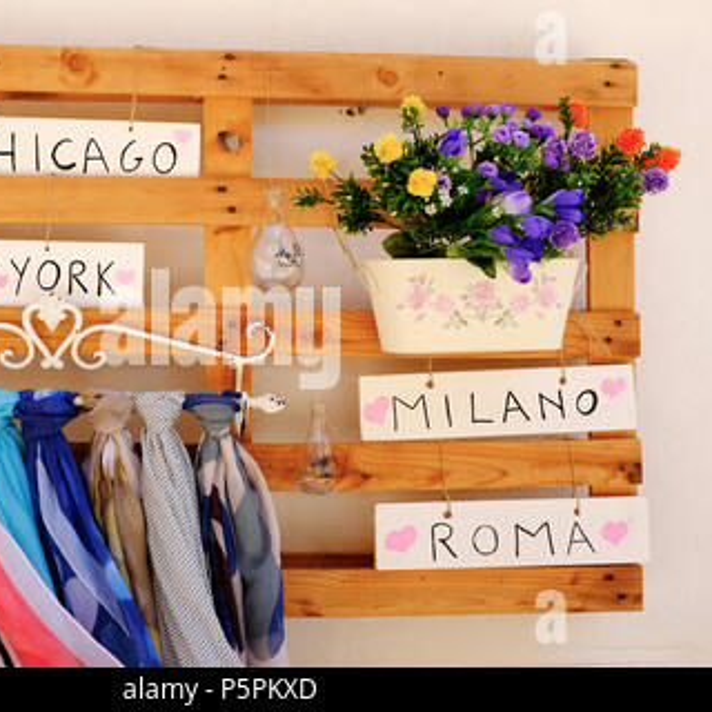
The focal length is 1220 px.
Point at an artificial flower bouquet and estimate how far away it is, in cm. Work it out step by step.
Location: (495, 185)
Edges: (294, 199), (668, 176)
Apparent span = sqrt((668 - 294)^2 + (199 - 176)^2) = 375 px
Physical span: about 50.0 cm
Distance = focal length * physical span / apparent span = 1220 * 50.0 / 375 = 162.7 cm
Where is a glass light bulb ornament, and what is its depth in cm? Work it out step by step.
Location: (277, 248)
Edges: (272, 190), (279, 285)
Apparent span = sqrt((279 - 272)^2 + (285 - 190)^2) = 95 px
Physical span: about 13.5 cm
Distance = focal length * physical span / apparent span = 1220 * 13.5 / 95 = 173.4 cm
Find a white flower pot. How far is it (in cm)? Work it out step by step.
Location: (468, 305)
Edges: (370, 299), (568, 308)
Apparent span = sqrt((568 - 370)^2 + (308 - 299)^2) = 198 px
Physical span: about 27.3 cm
Distance = focal length * physical span / apparent span = 1220 * 27.3 / 198 = 168.2 cm
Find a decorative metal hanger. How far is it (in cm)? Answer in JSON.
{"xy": [58, 354], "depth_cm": 176.6}
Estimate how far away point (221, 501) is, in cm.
168.4
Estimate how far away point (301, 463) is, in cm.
178.7
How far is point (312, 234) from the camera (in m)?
1.86
